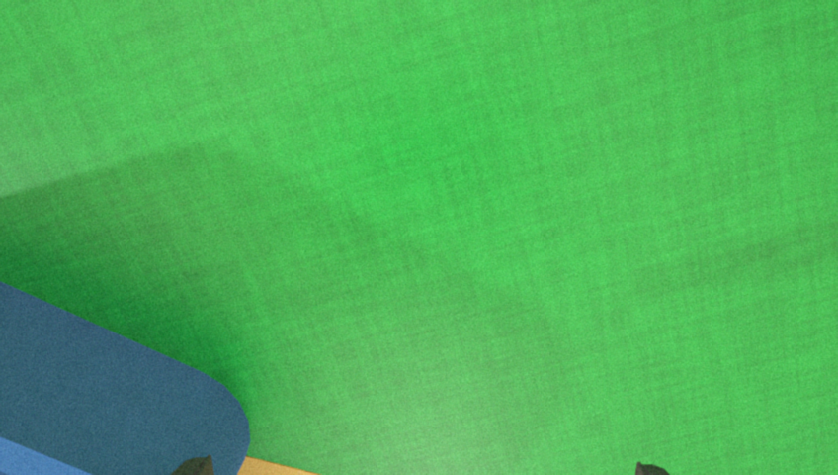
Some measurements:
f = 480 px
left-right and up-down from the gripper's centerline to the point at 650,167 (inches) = right 2 and up 2
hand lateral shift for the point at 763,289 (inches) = right 3
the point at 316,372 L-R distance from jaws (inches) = left 1
